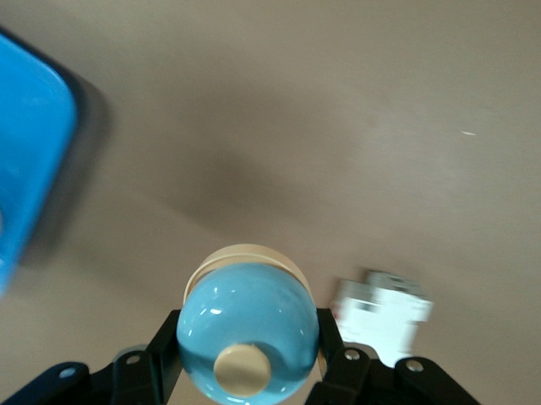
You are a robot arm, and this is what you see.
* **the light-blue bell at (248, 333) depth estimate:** 12 centimetres
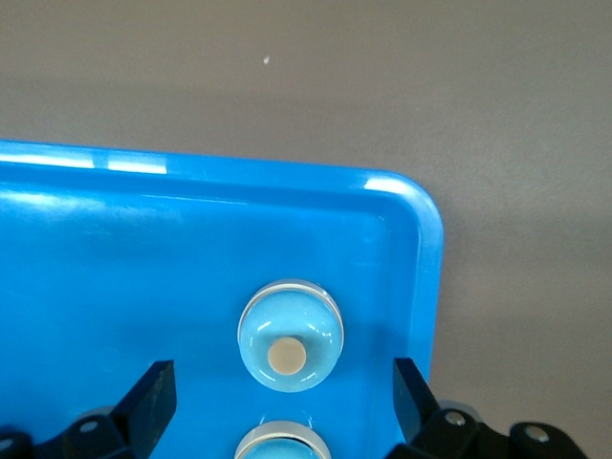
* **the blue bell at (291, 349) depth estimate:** 19 centimetres
